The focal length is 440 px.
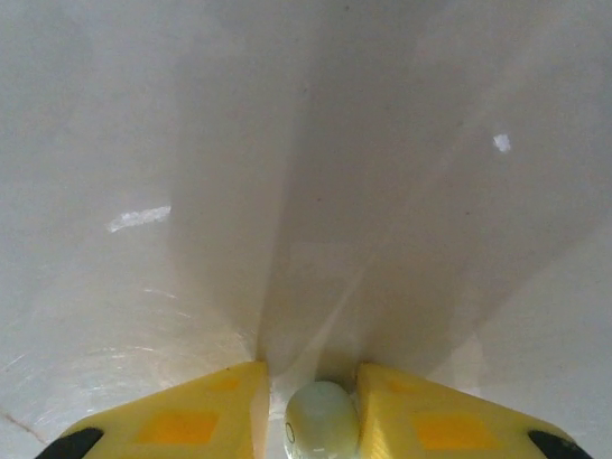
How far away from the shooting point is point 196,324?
0.083m

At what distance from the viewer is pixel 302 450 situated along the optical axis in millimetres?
87

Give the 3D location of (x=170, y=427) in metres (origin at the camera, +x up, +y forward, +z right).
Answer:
(-0.031, 0.069, -0.021)

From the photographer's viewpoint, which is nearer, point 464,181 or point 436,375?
point 464,181

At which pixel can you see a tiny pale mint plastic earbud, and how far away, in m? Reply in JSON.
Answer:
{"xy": [321, 429], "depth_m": 0.086}

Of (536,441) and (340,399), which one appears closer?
(536,441)

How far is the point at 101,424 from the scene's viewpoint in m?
0.065

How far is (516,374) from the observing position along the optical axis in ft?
0.290

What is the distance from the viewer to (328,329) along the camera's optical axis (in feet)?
0.272

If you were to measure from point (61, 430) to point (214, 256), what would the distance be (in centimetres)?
7.1

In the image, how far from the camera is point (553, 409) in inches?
3.73

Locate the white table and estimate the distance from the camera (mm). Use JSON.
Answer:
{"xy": [288, 125], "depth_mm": 60}

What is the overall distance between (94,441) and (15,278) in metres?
0.036

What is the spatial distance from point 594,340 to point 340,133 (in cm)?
6.4

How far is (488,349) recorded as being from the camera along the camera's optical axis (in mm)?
84

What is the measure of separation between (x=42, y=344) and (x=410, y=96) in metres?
0.084

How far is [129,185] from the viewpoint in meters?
0.067

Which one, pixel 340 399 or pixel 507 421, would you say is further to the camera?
pixel 340 399

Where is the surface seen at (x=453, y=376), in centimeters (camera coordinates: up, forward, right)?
(-3.0, 9.0, 3.0)
